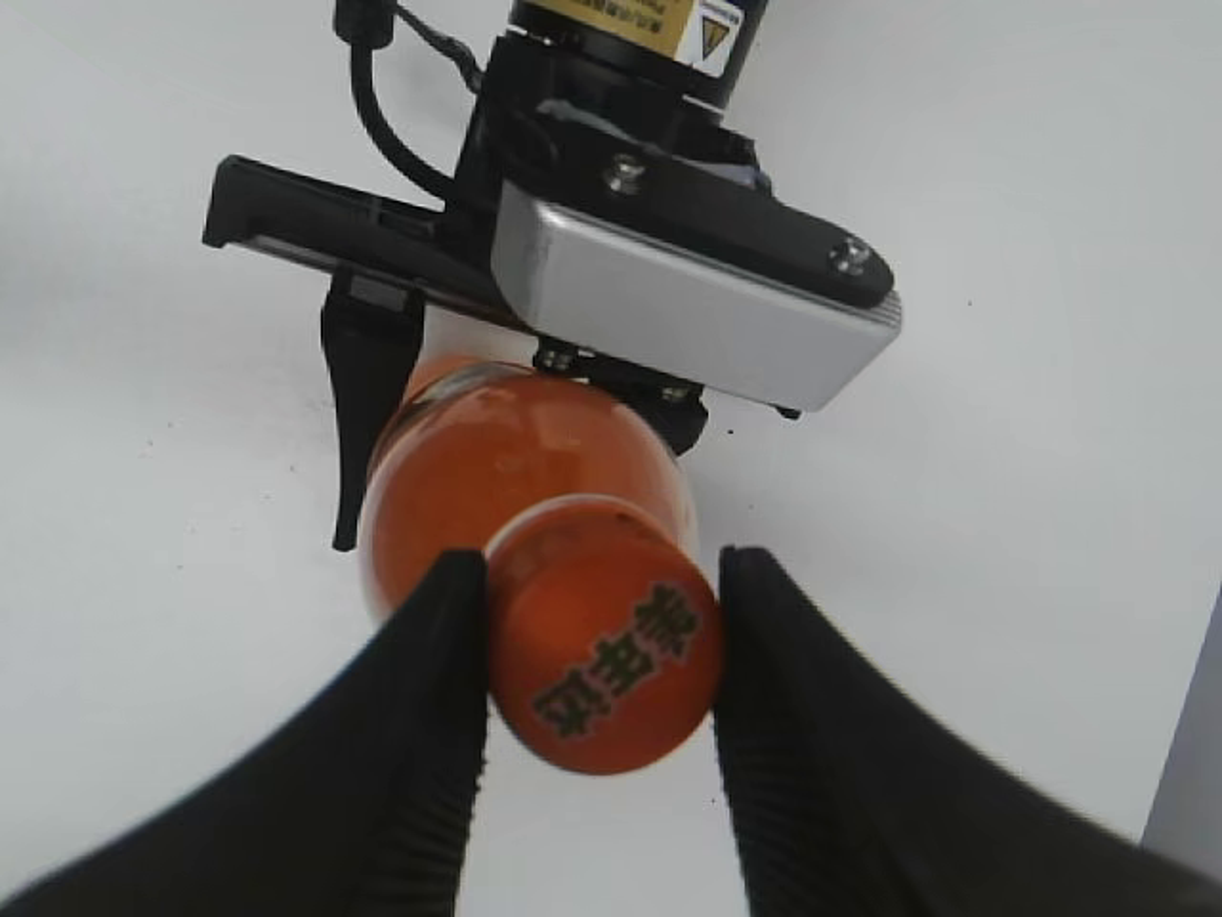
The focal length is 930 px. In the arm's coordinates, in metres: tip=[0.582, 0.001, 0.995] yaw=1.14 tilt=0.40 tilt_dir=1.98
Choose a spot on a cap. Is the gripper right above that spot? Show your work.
Cap: at (606, 642)
Where the gripper would land: (606, 622)
Gap right in the picture ~ -0.004 m
Gap up in the picture ~ 0.001 m
Picture right, in the arm's axes = (cos(yaw), sin(yaw)) = (cos(1.14), sin(1.14)) = (0.418, 0.909)
Picture up, in the arm's axes = (-sin(yaw), cos(yaw)) = (-0.909, 0.418)
Move = gap right * picture right + gap up * picture up = -0.004 * (0.418, 0.909) + 0.001 * (-0.909, 0.418) = (-0.003, -0.003) m
Goal = tip + move = (0.582, 0.001) + (-0.003, -0.003) = (0.579, -0.002) m
Distance to move = sqrt((-0.003)**2 + (-0.003)**2) = 0.004 m
Lined up (within 0.02 m)? 0.004 < 0.02, so yes
